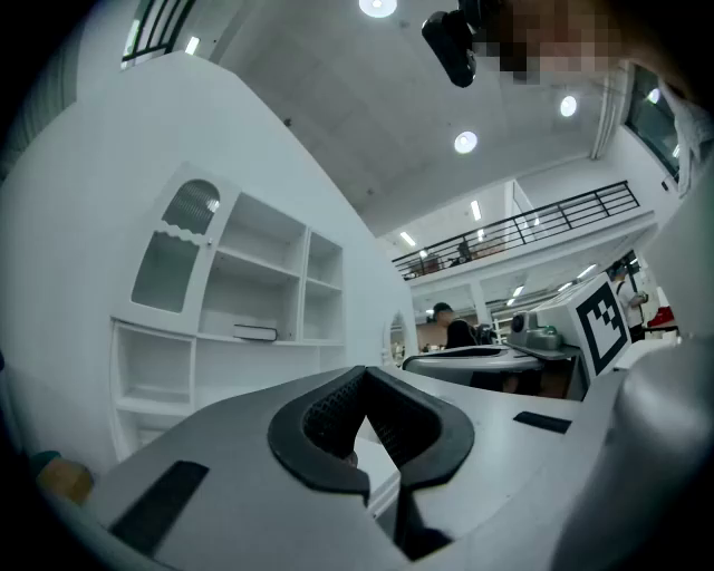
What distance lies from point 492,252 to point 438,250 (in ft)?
4.28

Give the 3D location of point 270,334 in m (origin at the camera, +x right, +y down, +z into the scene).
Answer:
(-0.343, 0.188, 0.586)

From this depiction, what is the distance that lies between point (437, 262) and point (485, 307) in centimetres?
156.9

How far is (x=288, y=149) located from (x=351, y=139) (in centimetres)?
250.8

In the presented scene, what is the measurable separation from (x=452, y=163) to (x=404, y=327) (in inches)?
159.61

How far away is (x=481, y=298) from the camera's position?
303.5cm

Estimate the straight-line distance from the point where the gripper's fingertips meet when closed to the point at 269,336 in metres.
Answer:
0.61

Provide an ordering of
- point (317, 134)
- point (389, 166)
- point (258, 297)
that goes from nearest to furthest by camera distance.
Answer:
point (258, 297)
point (317, 134)
point (389, 166)

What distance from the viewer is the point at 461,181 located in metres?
3.41

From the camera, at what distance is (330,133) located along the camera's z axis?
9.012ft

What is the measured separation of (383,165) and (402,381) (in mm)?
4543

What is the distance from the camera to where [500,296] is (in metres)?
3.54

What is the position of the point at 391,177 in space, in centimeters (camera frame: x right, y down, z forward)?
(77.3, -272.7, 384.2)

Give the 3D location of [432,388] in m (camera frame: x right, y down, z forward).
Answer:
(0.035, 0.051, 0.071)

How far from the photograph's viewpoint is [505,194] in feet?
10.87

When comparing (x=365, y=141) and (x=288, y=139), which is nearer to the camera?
(x=288, y=139)

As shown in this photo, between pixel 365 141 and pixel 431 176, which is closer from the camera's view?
pixel 365 141

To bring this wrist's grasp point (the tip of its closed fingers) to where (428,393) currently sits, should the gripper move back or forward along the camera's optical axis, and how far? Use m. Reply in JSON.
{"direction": "back", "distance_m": 0.043}

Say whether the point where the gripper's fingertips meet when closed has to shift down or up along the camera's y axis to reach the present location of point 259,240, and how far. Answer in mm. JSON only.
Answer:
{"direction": "up", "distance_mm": 316}

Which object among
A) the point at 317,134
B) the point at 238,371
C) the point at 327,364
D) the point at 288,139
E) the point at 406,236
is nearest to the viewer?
the point at 238,371

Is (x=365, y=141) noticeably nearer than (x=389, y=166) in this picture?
Yes

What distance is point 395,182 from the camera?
3.96m

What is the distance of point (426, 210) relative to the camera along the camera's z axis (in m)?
4.02

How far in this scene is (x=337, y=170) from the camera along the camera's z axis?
3520mm

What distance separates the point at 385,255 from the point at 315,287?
57.71 inches

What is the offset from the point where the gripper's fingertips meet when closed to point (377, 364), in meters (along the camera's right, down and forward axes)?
(0.150, 0.687, 1.368)

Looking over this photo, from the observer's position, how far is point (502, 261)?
2836 millimetres
